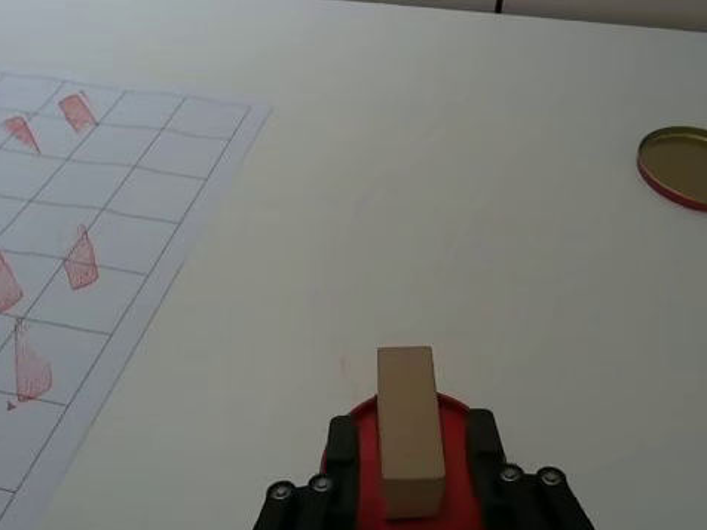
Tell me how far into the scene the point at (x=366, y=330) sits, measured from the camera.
24.6 cm
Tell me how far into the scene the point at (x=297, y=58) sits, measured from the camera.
36.9 cm
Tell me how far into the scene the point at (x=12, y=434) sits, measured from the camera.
22.3 cm
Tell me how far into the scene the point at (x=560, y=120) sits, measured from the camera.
32.7 cm
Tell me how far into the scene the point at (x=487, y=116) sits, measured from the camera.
33.0 cm
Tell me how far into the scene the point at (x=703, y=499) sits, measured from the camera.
19.3 cm
